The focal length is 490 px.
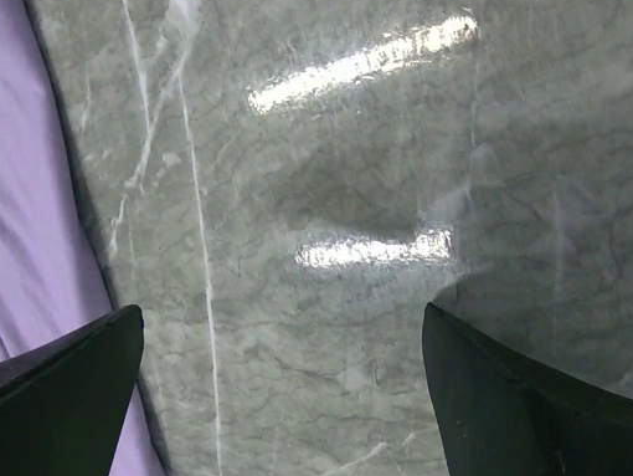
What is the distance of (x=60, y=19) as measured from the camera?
18.7 cm

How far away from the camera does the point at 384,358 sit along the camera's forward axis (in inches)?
6.56

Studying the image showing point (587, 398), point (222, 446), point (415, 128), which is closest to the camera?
point (587, 398)

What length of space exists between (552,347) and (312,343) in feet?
0.270

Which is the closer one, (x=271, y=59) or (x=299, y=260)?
(x=271, y=59)

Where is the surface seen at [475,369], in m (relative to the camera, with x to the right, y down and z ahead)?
(0.034, 0.028, 0.104)

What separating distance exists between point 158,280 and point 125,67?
9.1cm

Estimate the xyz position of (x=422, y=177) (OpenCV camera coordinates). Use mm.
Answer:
(29, -17, 136)

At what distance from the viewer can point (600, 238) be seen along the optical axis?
0.118 meters

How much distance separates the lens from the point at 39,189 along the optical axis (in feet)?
0.733

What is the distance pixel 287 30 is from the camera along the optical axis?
140 millimetres

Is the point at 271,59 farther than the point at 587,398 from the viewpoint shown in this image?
Yes

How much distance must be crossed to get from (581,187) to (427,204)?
0.038m

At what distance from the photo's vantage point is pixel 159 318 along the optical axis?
0.751 ft

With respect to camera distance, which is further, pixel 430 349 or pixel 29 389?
pixel 430 349

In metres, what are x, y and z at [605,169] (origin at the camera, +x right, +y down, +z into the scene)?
(0.065, -0.015, 0.113)

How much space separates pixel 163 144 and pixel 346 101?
0.080 metres

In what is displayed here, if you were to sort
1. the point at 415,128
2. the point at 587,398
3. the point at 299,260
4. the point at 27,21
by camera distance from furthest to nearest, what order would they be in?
the point at 27,21, the point at 299,260, the point at 415,128, the point at 587,398

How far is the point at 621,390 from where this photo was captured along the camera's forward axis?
129 mm

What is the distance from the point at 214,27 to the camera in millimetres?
153

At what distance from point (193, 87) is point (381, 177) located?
0.240ft

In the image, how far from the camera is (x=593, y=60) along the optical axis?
0.107 metres
